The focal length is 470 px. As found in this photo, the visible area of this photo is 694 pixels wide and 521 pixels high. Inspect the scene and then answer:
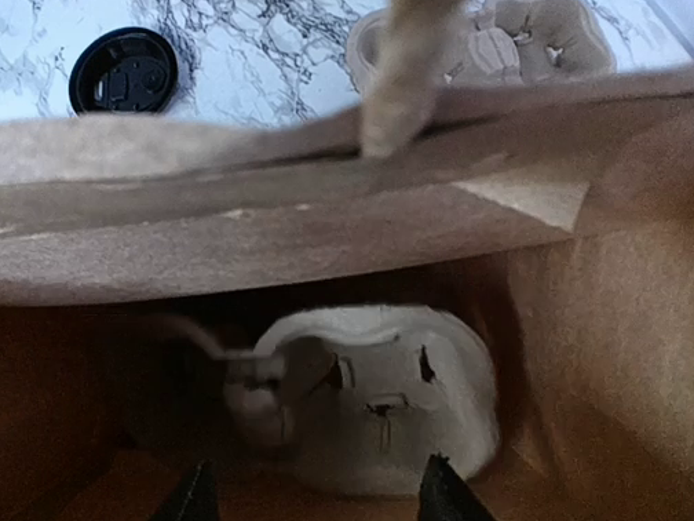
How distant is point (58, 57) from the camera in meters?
0.33

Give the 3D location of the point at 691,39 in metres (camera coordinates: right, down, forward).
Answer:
(0.378, -0.232, 0.383)

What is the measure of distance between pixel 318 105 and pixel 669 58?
36.3 centimetres

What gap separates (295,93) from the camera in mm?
345

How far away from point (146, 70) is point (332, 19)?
0.16 metres

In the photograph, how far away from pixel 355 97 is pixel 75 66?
0.23 m

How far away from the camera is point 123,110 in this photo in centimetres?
33.1

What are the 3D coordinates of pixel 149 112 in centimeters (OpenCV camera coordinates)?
(-15.0, -11.3, 32.8)

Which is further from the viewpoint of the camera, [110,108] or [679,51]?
[679,51]

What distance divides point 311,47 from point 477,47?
0.13m

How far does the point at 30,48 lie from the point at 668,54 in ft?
2.02

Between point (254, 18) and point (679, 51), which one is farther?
point (679, 51)

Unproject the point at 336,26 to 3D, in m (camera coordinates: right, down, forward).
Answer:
(-0.006, -0.188, 0.352)

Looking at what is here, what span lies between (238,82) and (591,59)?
0.926 ft

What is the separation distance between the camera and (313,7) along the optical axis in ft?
1.16

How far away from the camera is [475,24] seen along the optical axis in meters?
0.32

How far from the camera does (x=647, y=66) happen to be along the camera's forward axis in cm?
37.3

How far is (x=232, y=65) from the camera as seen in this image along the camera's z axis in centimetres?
34.4

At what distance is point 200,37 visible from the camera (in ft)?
1.13

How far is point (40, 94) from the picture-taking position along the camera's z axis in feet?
1.09
